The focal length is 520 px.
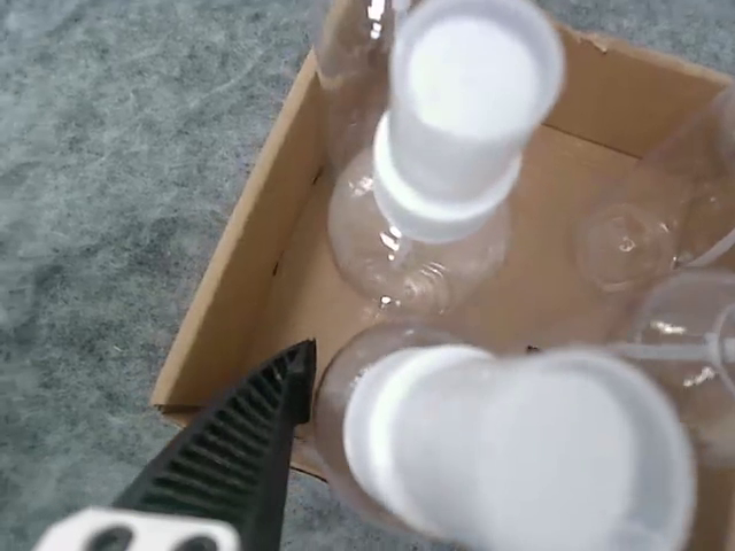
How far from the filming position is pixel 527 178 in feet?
0.710

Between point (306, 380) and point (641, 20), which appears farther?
point (641, 20)

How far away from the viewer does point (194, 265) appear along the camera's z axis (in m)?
0.196

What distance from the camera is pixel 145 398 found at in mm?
183

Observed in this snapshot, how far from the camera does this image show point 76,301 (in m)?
0.192

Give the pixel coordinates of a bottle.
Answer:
(516, 448)

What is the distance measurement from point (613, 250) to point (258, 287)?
13.3 centimetres

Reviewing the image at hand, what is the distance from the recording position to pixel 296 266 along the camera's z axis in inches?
8.14

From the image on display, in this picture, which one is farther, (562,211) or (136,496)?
(562,211)

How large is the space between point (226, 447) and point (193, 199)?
13.0 cm

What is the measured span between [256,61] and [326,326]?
0.118m

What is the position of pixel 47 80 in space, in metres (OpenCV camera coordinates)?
(-0.138, -0.082, 0.216)

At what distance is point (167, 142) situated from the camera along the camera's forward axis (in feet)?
0.690

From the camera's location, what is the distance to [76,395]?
183 mm

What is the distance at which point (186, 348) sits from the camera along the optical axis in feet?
0.494

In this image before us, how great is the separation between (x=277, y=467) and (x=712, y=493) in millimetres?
118

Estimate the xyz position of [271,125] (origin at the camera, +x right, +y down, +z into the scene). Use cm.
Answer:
(-4.4, -6.2, 21.3)

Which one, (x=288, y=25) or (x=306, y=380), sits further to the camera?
(x=288, y=25)
